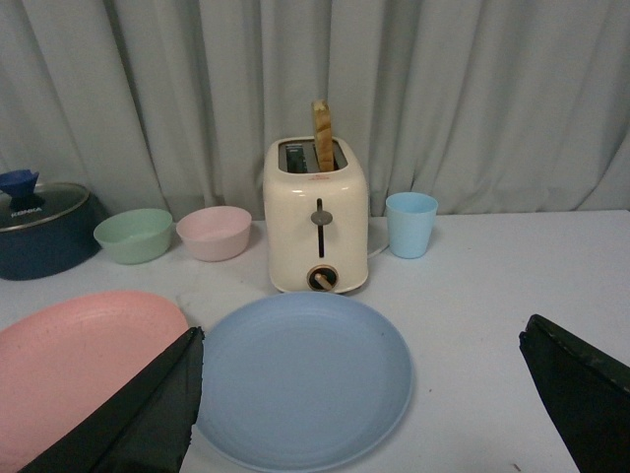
(1) How far does the camera sit from the spot at pixel 290,369? Roughly is fine.
Solution: 43 cm
(2) Would you say the spot at pixel 606,332 is behind the spot at pixel 485,186, depth-wise, from the camera's view? (yes/no)
Solution: no
(3) What's nearer the camera in this picture, the spot at pixel 238,223 or the spot at pixel 77,371?
Solution: the spot at pixel 77,371
